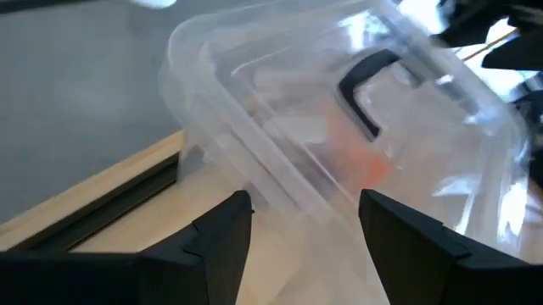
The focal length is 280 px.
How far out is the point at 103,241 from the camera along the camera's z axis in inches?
8.59

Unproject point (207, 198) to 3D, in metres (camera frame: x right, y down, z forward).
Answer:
(-0.064, 0.042, 0.265)

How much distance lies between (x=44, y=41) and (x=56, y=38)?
0.133ft

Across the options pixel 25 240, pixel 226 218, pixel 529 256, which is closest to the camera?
pixel 226 218

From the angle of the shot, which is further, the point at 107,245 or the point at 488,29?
the point at 488,29

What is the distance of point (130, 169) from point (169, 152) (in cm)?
3.6

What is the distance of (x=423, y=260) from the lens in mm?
65

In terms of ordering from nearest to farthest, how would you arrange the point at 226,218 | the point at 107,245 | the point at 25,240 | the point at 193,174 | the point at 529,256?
1. the point at 226,218
2. the point at 25,240
3. the point at 107,245
4. the point at 193,174
5. the point at 529,256

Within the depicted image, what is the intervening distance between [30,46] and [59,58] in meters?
0.098

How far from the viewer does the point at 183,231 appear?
2.80 inches

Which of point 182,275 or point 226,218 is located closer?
point 182,275

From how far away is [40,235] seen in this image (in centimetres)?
19.4

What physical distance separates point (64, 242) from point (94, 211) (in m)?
0.028

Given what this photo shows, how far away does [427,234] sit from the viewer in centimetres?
6.7

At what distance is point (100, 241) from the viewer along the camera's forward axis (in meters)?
0.217

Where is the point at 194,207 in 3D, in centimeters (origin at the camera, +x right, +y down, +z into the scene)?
(-7.4, 4.9, 25.7)

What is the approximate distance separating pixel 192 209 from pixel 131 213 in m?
0.050

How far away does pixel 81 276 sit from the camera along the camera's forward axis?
36mm

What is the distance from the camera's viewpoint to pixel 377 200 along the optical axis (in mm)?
91

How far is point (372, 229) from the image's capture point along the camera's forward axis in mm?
93

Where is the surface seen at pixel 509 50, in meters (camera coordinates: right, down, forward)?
(0.188, -0.084, 0.217)

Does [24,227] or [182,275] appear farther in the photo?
[24,227]

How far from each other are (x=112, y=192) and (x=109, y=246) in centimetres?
4.3
